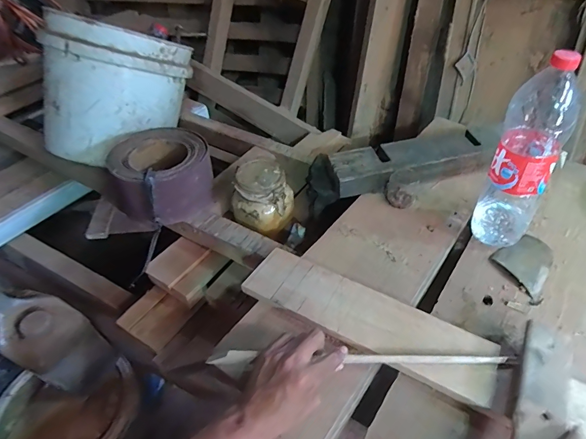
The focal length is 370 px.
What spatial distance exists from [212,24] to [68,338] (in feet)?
3.146

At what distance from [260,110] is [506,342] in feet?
3.612

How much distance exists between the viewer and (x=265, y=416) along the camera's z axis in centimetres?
41.5

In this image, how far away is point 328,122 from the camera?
4.306 ft

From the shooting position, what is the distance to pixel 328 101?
1.293m

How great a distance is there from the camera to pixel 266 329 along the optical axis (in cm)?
54.2

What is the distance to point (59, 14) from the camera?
2.634 ft

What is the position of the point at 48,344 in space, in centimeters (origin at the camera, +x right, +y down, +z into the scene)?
(-43.3, 22.2, 74.6)

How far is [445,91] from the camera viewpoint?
35.72 inches

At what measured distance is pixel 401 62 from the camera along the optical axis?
97.7 cm

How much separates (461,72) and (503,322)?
0.644m

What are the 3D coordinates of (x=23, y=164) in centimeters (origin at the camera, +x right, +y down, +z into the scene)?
(-74.7, -16.1, 113.9)

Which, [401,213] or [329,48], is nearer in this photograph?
[401,213]

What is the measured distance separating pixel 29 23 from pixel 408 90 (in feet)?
3.710

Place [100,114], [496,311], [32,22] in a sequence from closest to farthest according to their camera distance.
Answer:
[496,311] < [100,114] < [32,22]

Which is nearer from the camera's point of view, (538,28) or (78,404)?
(538,28)

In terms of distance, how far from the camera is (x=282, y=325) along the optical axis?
0.535m

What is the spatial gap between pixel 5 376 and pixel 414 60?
48.16 inches

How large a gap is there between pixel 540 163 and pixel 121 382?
0.957 m

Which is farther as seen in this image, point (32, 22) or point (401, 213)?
point (32, 22)

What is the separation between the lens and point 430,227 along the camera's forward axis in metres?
0.639

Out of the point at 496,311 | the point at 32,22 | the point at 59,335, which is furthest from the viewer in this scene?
the point at 32,22

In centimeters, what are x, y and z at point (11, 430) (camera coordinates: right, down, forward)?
(-56.5, 42.9, 86.9)
